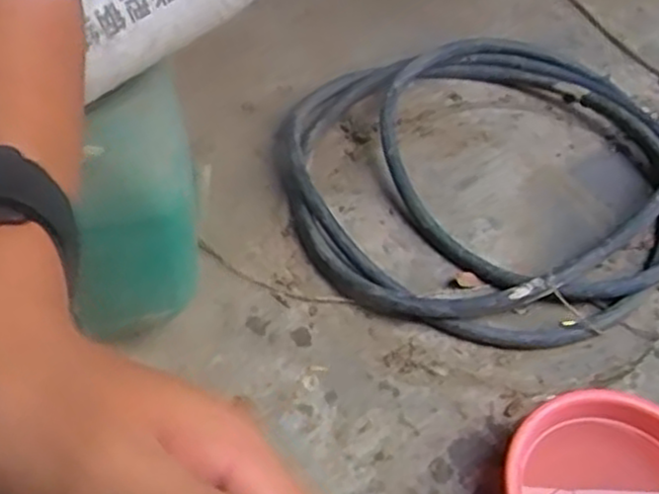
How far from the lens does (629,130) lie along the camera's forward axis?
73.81 inches

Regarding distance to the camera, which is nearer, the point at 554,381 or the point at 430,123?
the point at 554,381

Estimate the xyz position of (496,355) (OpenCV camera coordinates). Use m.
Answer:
(0.315, 0.205, 1.482)

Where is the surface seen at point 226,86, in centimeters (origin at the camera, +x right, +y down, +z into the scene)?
(-23.3, -36.2, 175.9)

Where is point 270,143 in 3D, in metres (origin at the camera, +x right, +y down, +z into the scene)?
(-0.125, -0.216, 1.632)

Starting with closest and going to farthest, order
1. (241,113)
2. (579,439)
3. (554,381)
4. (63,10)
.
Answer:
1. (63,10)
2. (579,439)
3. (554,381)
4. (241,113)

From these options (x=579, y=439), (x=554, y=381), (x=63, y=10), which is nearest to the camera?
(x=63, y=10)

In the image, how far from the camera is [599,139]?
1.861 m

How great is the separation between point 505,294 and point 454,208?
0.278 meters

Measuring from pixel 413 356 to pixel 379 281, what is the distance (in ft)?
0.503

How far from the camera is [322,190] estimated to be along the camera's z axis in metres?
1.654

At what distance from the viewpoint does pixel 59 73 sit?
30.1cm

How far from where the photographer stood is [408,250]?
1591 mm

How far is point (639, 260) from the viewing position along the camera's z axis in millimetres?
1652

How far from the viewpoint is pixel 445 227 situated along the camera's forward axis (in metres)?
1.668

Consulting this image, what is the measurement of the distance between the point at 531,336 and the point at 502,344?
0.056 m

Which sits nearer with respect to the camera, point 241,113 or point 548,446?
point 548,446

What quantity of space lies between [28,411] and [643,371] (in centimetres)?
147.4

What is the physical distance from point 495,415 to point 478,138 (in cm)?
69.7

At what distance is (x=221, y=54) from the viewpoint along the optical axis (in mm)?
1814

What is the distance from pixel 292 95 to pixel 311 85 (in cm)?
10.5

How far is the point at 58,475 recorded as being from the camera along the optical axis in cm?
16.8
